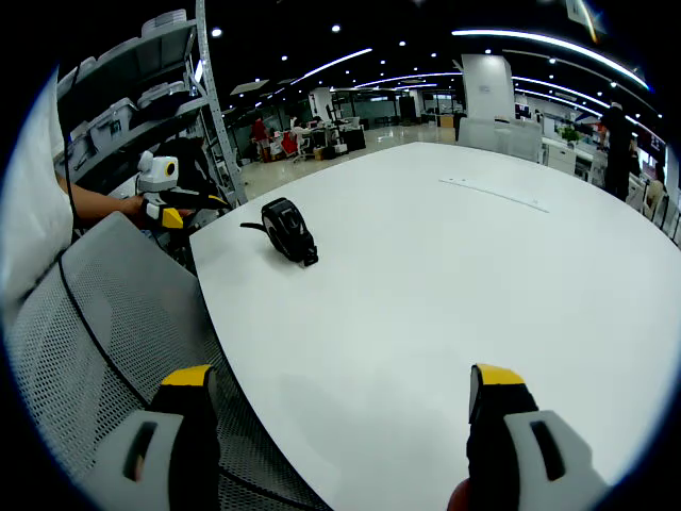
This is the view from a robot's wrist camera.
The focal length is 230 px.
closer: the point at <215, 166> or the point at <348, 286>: The point at <348, 286>.
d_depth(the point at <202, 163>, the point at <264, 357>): 72.6 centimetres.
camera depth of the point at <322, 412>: 15.4 centimetres.
